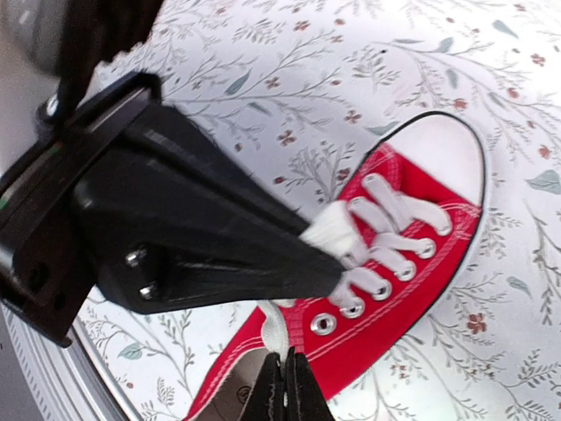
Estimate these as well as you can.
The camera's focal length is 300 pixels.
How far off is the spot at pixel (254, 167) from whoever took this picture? approx. 23.6 cm
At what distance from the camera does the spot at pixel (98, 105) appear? approx. 8.7 cm
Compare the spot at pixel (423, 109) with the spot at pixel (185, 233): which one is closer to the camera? the spot at pixel (185, 233)
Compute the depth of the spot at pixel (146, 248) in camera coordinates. approx. 8.2 cm
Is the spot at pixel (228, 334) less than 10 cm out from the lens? no
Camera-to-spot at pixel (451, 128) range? approx. 14.9 cm
